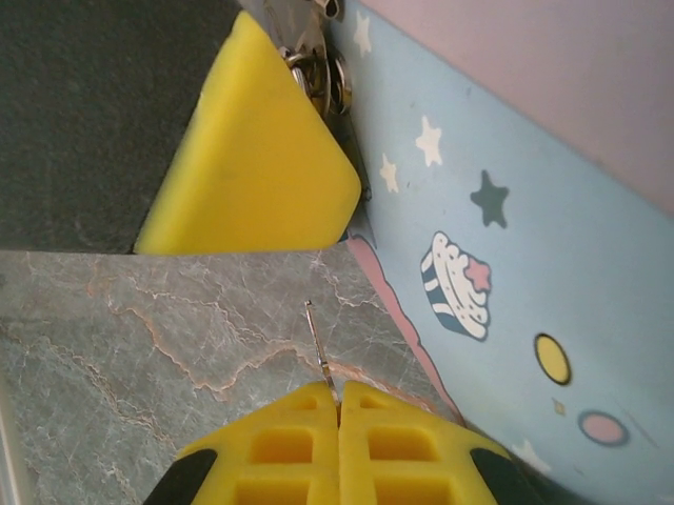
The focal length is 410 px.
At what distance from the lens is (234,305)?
0.22m

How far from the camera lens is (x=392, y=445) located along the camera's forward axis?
0.07m

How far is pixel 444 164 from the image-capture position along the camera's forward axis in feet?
0.19

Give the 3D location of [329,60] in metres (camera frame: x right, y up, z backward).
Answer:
(-0.002, 0.037, -0.081)

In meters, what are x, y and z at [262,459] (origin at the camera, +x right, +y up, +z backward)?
(-0.014, -0.037, -0.072)

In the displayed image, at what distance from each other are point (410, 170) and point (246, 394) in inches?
6.26

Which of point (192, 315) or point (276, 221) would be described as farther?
point (192, 315)

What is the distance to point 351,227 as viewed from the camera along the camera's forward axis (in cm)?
9.9

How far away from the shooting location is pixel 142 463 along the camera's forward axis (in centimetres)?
20.3

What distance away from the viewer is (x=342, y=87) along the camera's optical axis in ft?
0.26

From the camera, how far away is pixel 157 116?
2.04 inches

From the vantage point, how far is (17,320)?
0.30 metres

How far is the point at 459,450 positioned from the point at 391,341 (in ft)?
0.36

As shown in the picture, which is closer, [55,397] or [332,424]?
[332,424]

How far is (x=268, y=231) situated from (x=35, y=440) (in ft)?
0.89

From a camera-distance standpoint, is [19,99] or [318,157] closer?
[19,99]

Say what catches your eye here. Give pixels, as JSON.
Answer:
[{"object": "thin key", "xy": [318, 346]}]

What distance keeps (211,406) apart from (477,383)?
16.3cm
